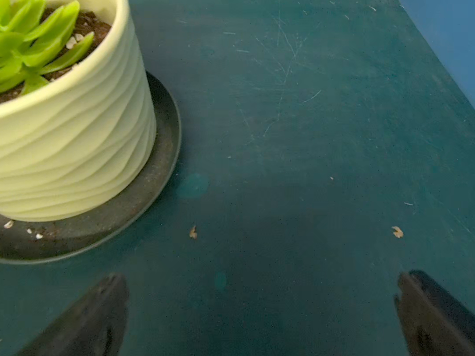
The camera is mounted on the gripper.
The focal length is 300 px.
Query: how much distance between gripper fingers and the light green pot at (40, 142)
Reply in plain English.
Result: 10.1 centimeters away.
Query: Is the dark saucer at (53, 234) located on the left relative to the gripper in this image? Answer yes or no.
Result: Yes.
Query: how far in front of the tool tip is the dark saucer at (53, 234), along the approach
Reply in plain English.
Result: That'd be 6.1 centimeters.
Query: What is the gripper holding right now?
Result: Nothing
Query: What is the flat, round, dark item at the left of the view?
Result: A saucer
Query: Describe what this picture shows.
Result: A green plant in a pale yellow-green pot with a wavy texture sits on a dark saucer on a scratched dark teal surface, with a few small brown crumbs nearby and blurry dark gripper tips at the bottom.
